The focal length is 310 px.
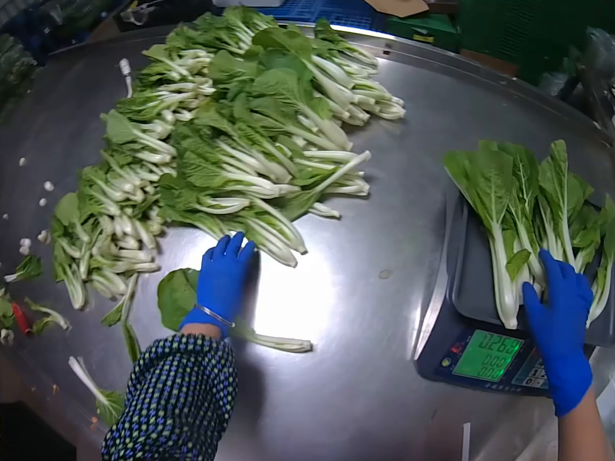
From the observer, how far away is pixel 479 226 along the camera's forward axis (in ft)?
1.245

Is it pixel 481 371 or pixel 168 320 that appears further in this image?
pixel 168 320

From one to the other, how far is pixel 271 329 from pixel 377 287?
0.193 m

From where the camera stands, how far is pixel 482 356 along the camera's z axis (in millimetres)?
374

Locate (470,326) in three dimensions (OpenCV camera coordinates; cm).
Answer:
(22.4, 12.7, 36.6)

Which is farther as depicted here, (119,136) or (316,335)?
(119,136)

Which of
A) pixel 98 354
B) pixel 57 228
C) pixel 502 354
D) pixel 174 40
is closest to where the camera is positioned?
pixel 502 354

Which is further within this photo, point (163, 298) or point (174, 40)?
point (174, 40)

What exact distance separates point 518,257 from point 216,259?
1.347ft

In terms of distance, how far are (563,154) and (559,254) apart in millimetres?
143

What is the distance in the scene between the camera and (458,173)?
1.197ft

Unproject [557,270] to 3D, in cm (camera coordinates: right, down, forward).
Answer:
(28.9, 4.0, 27.0)

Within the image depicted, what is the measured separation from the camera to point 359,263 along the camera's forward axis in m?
0.508

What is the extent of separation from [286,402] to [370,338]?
16.8 cm

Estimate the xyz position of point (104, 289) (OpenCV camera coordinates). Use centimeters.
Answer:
(-39.5, 10.7, 50.2)

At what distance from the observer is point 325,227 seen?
0.539 metres

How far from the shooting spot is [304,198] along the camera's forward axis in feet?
1.762

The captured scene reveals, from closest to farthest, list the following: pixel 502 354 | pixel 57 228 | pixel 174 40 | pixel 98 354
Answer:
1. pixel 502 354
2. pixel 98 354
3. pixel 57 228
4. pixel 174 40

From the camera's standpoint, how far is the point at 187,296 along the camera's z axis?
1.555 feet

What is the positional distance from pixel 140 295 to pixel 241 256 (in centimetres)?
23.4

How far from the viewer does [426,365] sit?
40.4 centimetres

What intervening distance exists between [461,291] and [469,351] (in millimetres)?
108

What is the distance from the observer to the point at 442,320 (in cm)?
38.5
